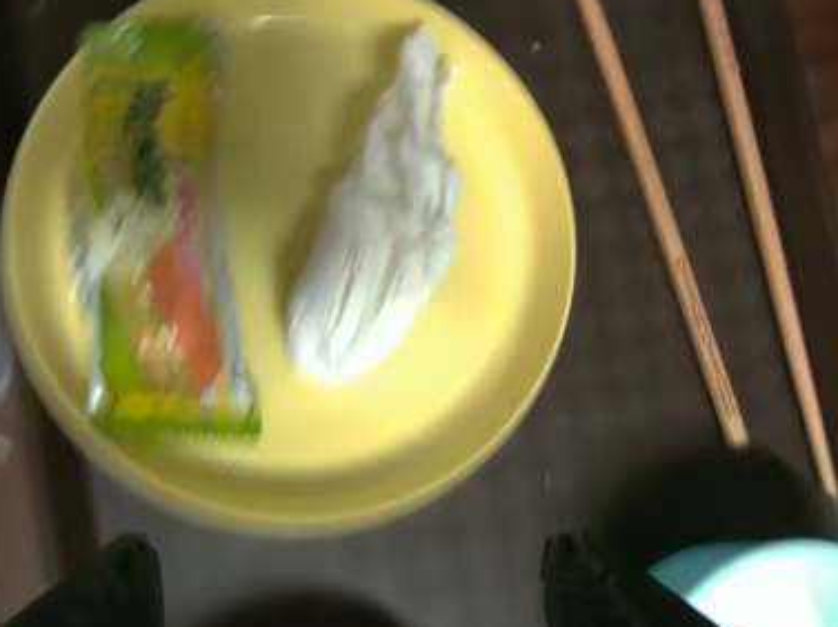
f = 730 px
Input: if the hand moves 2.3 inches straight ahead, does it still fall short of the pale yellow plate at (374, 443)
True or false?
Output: true
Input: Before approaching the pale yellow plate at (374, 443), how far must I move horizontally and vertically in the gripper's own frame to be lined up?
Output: 0.4 inches to the right / 3.0 inches down
